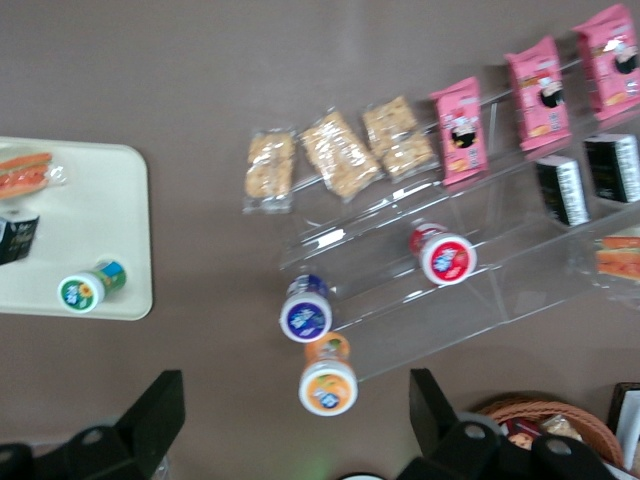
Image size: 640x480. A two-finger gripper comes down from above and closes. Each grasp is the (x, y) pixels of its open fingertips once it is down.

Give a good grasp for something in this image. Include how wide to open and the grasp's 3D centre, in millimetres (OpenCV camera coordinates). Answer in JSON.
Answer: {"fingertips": [[283, 371], [365, 351]], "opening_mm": 90, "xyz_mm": [0, 127, 403]}

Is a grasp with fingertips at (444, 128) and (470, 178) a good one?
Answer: No

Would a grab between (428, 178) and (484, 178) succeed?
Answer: No

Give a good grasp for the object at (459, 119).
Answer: [[423, 142], [486, 135]]

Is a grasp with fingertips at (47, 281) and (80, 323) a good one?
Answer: No

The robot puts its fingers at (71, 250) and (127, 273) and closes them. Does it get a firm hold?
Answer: No

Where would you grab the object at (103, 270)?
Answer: [[74, 265], [107, 307]]

